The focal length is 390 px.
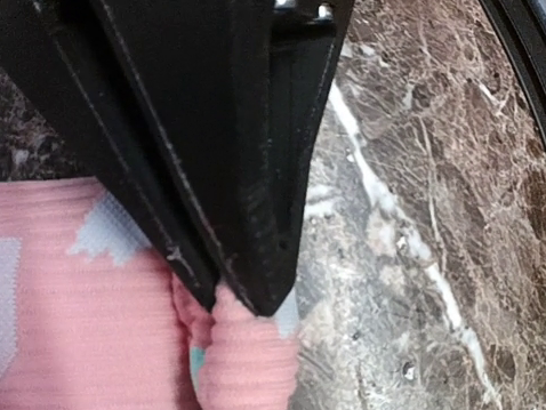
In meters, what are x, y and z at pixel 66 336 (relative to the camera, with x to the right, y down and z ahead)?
(-0.051, 0.032, 0.084)

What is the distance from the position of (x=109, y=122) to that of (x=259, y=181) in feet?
0.087

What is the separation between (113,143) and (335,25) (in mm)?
50

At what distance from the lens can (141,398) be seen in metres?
0.085

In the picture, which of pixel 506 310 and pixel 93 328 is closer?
pixel 93 328

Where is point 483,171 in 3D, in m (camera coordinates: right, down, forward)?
(0.079, -0.013, 0.133)

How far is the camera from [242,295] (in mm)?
79

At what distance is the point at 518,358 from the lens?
0.122 m

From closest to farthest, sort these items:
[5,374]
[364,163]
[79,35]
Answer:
1. [79,35]
2. [5,374]
3. [364,163]

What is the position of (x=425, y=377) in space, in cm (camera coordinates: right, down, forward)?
(5.0, 5.5, 11.2)

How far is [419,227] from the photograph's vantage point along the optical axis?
12.2cm

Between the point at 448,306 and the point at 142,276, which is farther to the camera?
the point at 448,306

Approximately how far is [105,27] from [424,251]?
110mm

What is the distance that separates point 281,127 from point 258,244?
27mm

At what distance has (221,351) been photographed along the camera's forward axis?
79mm

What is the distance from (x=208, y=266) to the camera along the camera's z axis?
0.081 m

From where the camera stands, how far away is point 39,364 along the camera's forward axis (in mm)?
79

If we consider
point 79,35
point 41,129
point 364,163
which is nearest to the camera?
point 79,35

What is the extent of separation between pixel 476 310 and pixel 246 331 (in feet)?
0.287

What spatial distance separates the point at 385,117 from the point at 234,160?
0.088 meters

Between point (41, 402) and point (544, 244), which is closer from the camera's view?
point (41, 402)

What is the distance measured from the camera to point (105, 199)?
9.7cm

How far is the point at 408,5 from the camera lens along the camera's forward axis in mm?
144
